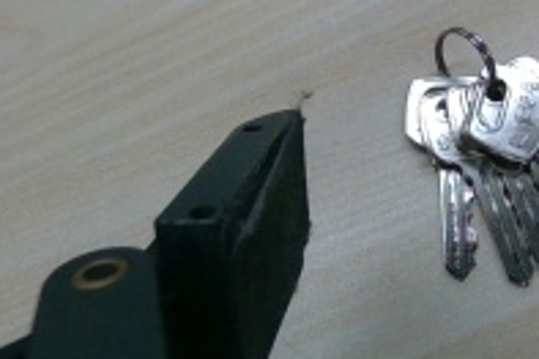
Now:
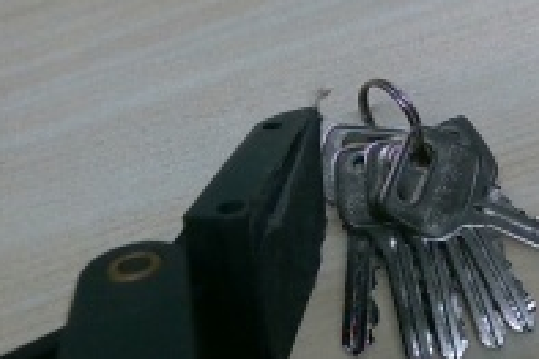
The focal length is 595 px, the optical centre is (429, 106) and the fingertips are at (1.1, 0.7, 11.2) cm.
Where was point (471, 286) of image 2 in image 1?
out of view
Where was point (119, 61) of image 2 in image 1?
[235, 61]
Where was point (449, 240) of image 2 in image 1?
[533, 162]
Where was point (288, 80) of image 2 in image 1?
[375, 53]
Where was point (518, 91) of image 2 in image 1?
out of view
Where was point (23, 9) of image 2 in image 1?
[156, 32]
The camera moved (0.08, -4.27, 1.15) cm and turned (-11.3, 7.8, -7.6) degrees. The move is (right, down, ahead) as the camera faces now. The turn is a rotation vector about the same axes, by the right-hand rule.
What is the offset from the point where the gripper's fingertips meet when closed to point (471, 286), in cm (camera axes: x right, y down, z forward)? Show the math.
Match in image 1: out of view, so can't triangulate
Depth ≈ 13.3 cm
Right of the camera = (x - centre x) × depth / focal length = (471 - 429) × 13.3 / 595 = 0.9 cm
Down from the camera = (y - centre y) × depth / focal length = (286 - 106) × 13.3 / 595 = 4.0 cm
Offset = (right, down, depth) - fingertips = (0.9, 4.0, 13.3) - (1.1, 0.7, 11.2) = (-0.2, 3.3, 2.1) cm
Between the fingers? no
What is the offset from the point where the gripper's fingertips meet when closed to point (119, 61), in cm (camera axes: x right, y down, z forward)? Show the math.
Match in image 1: (235, 61)
Lens distortion: small
With the camera's turn undone = (235, 61) rotated by (11.3, -7.8, 7.6) degrees = (147, -101)
Disparity in y = -101 - 61 = -162 px
Pixels from centre = -101 - 106 = -207 px
Depth = (focal length × move down - pixels from centre × move ahead) / disparity = (595 × (-4.27) - (-207) × 1.15) / (-162) = (-2540.65 - (-238.05)) / (-162) = -2302.6 / (-162) = 14.2 cm
Right of the camera = (x - centre x) × depth / focal length = (119 - 429) × 14.2 / 595 = -7.4 cm
Down from the camera = (y - centre y) × depth / focal length = (61 - 106) × 14.2 / 595 = -1.1 cm
Offset = (right, down, depth) - fingertips = (-7.4, -1.1, 14.2) - (1.1, 0.7, 11.2) = (-8.5, -1.8, 3.0) cm
Between the fingers? no
